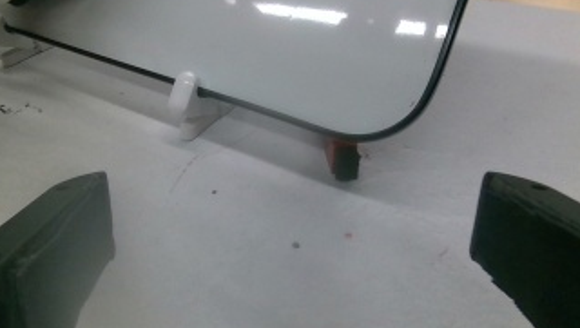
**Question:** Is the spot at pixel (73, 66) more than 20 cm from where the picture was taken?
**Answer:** Yes

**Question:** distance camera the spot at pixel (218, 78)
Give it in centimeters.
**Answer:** Approx. 18.8 cm

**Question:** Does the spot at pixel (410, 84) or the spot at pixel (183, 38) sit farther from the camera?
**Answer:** The spot at pixel (183, 38)

